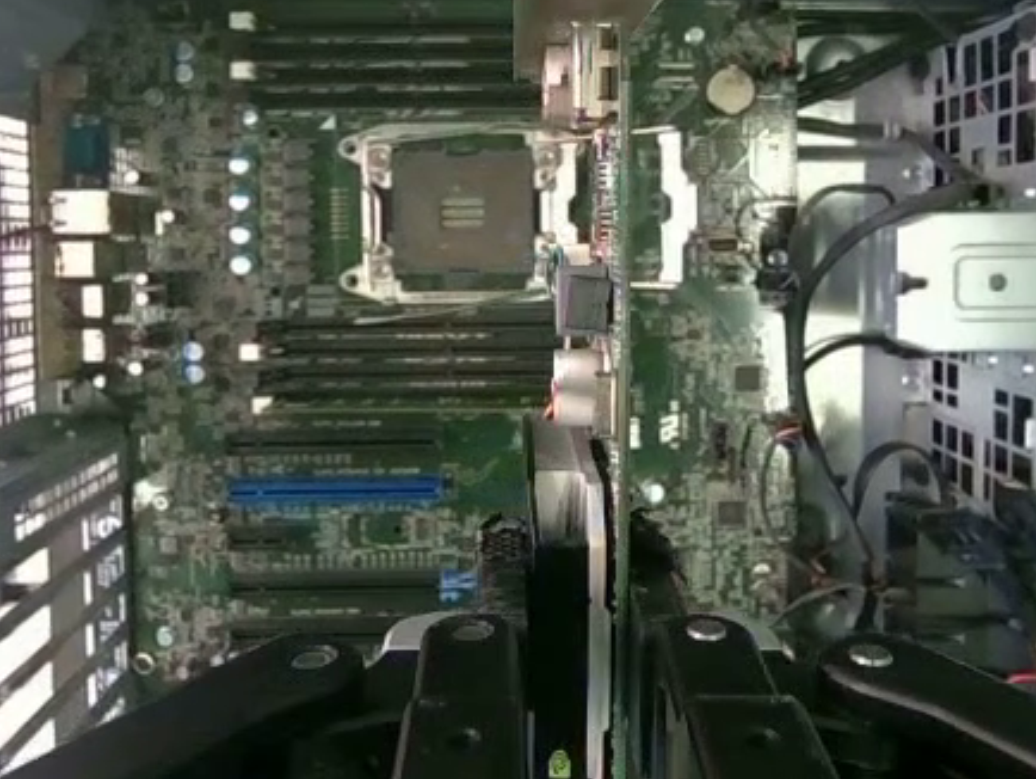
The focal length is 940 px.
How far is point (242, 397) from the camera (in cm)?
39.6
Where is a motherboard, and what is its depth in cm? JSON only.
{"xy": [321, 345], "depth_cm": 39.5}
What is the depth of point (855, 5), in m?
0.408
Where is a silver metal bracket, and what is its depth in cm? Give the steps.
Position in the image: (994, 280)
Endpoints: (1016, 213), (1016, 347)
Apparent size = 347 − 213 = 134 px
Real size ≈ 4.7 cm
Distance = focal length × real size / apparent size = 940 × 4.7 / 134 = 33.0 cm
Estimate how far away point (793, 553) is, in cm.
40.6
